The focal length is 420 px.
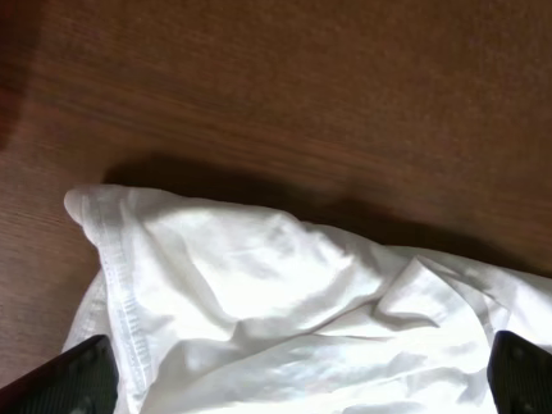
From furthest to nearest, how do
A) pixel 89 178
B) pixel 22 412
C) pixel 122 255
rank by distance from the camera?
pixel 89 178, pixel 122 255, pixel 22 412

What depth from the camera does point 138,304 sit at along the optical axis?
21.8 cm

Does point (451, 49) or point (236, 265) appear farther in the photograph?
point (451, 49)

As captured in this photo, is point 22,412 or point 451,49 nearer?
point 22,412

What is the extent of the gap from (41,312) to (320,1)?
23.6 cm

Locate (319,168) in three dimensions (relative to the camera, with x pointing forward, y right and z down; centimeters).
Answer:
(24.7, 2.6, -2.3)

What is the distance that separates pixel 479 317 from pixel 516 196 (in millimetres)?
87

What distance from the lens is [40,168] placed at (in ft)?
0.762

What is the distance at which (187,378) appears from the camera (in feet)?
0.741

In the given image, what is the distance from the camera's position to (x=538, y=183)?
263mm

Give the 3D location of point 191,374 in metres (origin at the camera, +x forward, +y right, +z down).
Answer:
(0.226, -0.045, 0.090)

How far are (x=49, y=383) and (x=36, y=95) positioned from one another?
0.642 ft

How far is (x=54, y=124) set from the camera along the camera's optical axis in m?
0.229

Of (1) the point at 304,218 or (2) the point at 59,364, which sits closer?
(2) the point at 59,364

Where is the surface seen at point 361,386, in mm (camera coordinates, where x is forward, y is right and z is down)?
(235, 50, 103)

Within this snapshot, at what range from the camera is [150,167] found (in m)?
0.238

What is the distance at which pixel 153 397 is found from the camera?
0.224 m

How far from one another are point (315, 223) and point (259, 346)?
3.07 inches

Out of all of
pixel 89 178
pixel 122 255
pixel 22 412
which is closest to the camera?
pixel 22 412

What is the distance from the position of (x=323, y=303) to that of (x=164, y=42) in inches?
6.51

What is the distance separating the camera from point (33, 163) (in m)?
0.231

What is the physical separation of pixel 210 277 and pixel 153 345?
4.8cm

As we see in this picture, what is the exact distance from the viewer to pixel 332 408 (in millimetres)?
240
